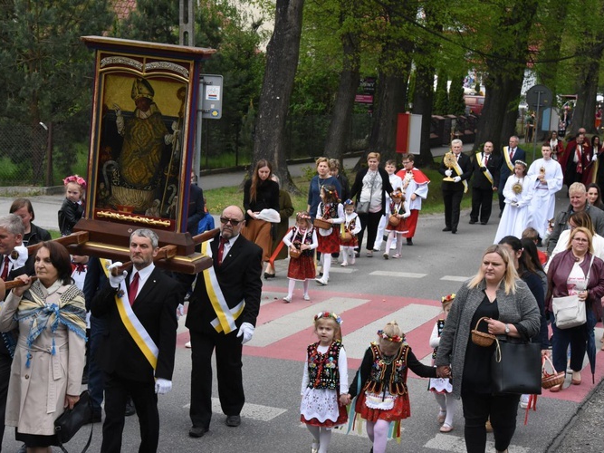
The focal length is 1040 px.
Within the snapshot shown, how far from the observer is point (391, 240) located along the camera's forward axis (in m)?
18.1

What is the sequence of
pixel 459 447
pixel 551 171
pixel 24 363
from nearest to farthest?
pixel 24 363 < pixel 459 447 < pixel 551 171

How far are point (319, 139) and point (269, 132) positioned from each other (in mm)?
13672

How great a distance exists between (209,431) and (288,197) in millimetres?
6897

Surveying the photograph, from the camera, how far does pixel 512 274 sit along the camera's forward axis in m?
7.39

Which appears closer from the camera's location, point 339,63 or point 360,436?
point 360,436

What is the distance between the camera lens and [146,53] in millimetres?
7787

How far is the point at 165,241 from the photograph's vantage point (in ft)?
26.1

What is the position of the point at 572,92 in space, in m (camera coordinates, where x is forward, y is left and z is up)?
(74.41, -19.43, 9.59)

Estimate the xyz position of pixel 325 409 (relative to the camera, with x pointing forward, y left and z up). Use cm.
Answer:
(794, -18, -140)

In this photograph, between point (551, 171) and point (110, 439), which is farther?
point (551, 171)

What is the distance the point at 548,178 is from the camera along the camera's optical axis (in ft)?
63.6

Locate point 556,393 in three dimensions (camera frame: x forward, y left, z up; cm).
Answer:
(1022, -251, -165)

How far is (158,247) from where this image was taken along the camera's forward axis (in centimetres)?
776

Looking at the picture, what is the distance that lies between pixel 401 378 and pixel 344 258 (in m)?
9.20

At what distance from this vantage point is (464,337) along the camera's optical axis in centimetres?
732

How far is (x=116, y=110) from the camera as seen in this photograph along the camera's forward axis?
8030 mm

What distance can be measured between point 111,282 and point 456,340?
247 cm

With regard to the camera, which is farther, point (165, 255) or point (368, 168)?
point (368, 168)

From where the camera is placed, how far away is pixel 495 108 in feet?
106

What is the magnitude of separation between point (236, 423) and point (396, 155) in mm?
20435

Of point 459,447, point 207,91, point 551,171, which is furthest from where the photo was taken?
point 551,171

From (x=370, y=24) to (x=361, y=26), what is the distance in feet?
0.92
